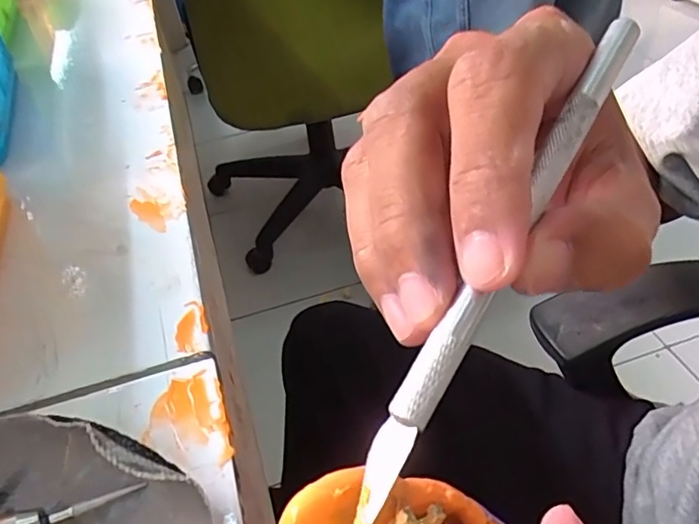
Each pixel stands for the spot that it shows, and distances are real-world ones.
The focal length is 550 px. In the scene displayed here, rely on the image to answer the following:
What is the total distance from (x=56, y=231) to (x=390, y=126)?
147 mm

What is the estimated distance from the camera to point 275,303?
1.266 m

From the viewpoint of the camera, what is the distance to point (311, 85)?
1.070m

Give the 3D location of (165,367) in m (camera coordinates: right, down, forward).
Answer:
(-0.053, 0.030, 0.158)

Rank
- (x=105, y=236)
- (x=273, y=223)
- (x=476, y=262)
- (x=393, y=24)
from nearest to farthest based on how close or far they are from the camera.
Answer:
(x=476, y=262)
(x=105, y=236)
(x=393, y=24)
(x=273, y=223)

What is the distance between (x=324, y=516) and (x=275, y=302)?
1.176 metres

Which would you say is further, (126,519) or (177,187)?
(177,187)

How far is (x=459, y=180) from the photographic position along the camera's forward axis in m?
0.113

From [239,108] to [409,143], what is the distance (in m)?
0.961

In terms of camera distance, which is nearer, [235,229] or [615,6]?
[615,6]

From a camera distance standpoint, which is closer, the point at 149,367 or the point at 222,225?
the point at 149,367

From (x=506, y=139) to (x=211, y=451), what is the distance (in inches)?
3.95

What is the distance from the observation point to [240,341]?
3.893 ft

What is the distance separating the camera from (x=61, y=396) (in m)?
0.154

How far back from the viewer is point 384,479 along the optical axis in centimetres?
10.4

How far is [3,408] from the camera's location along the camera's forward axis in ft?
0.500

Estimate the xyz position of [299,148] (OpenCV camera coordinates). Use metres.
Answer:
(-0.160, -0.360, 1.747)

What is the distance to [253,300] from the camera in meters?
1.266

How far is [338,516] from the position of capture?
0.343 feet

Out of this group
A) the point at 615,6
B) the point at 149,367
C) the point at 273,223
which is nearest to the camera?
the point at 149,367

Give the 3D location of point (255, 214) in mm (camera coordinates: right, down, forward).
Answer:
(-259, -132, 1522)

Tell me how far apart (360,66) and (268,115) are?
0.770 feet

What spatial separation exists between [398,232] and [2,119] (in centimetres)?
22.8
